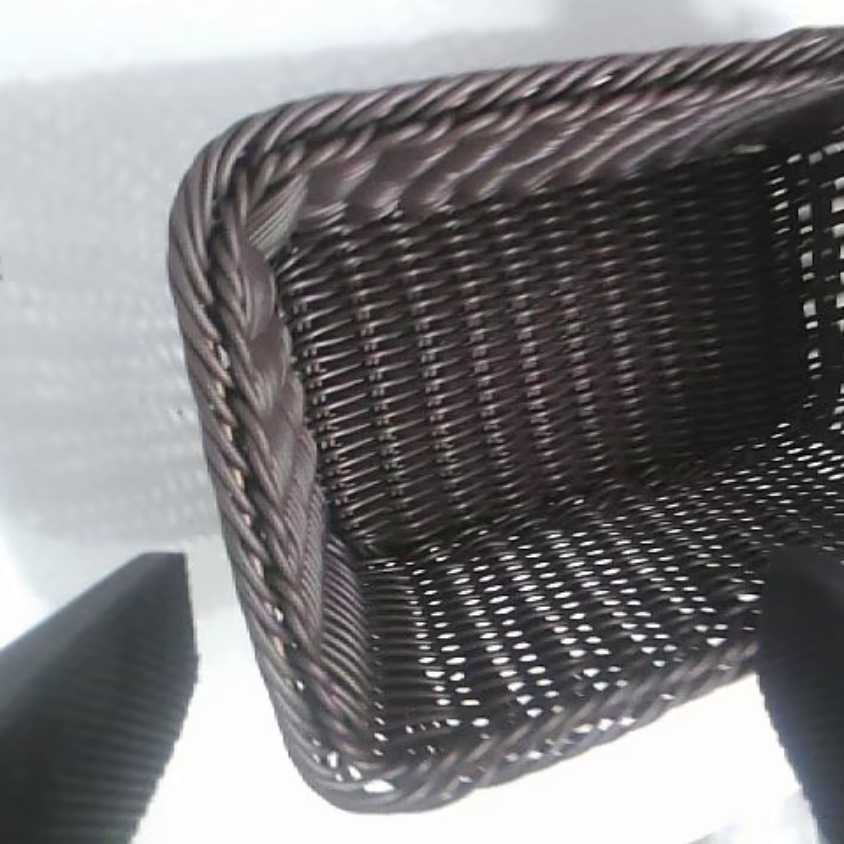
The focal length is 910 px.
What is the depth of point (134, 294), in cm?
29.4
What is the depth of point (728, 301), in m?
0.365
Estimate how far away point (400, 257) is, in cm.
30.7
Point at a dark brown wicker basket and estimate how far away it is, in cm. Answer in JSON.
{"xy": [554, 341], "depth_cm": 33.7}
